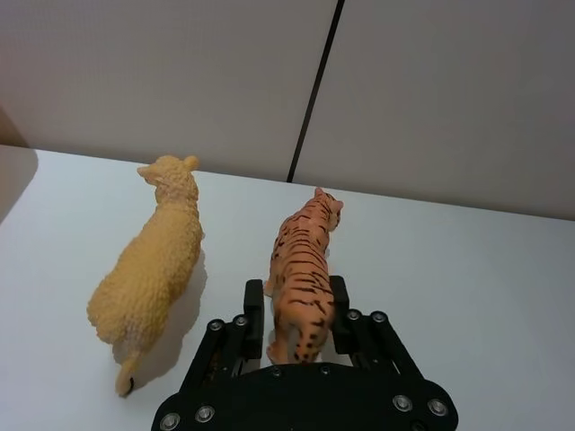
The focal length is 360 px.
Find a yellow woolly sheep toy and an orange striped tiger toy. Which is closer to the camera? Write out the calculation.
Yellow woolly sheep toy: pixel (157, 256), depth ≈ 13.2 cm
Orange striped tiger toy: pixel (301, 283), depth ≈ 15.3 cm
Comparison: 13.2 < 15.3
Closer to the camera: yellow woolly sheep toy
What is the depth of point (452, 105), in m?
0.25
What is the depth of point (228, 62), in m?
0.22
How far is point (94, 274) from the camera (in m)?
0.18
